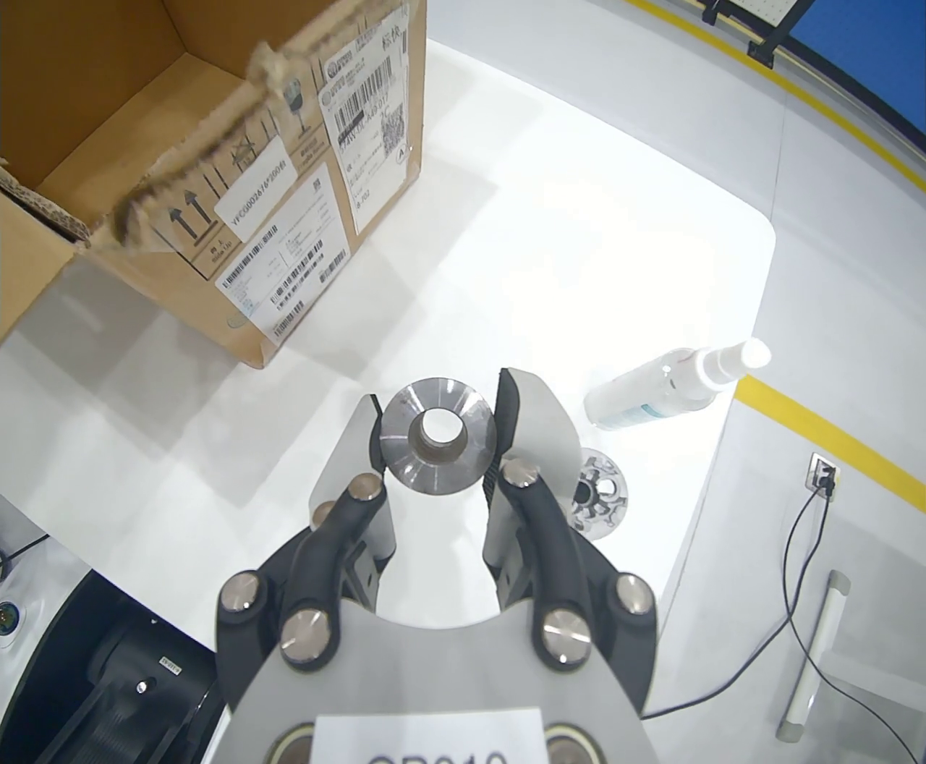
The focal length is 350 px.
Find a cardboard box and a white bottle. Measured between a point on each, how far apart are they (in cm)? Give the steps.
Cardboard box: pixel (223, 168), depth ≈ 14.7 cm
White bottle: pixel (683, 380), depth ≈ 18.9 cm
Offset across the image ≈ 24.9 cm
Depth offset = 18.9 - 14.7 = 4.2 cm
Distance = √(offset across the image² + depth offset²) = √(24.9² + 4.2²) = 25.3 cm
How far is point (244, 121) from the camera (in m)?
0.142
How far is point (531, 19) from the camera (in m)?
1.357
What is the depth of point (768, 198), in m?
1.240
